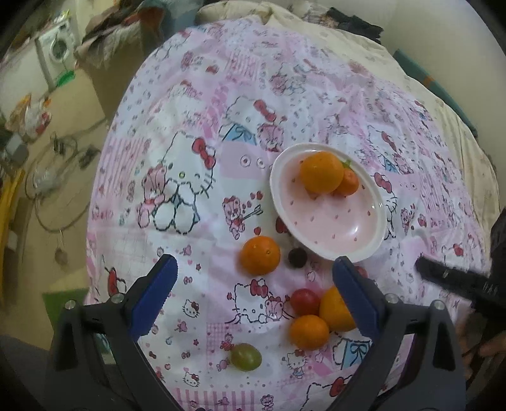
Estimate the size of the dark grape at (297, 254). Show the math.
True size ~ 2.5 cm
Edge pixels: (297, 247), (297, 268)
Size in the image = 268 - 247 = 21 px
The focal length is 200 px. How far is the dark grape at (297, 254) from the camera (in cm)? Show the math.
Depth = focal length * true size / size in the image = 200 * 2.5 / 21 = 23.8 cm
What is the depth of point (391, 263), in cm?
24.0
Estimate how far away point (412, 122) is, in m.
0.483
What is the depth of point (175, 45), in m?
0.282
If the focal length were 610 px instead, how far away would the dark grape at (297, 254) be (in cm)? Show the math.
Depth = focal length * true size / size in the image = 610 * 2.5 / 21 = 72.6 cm
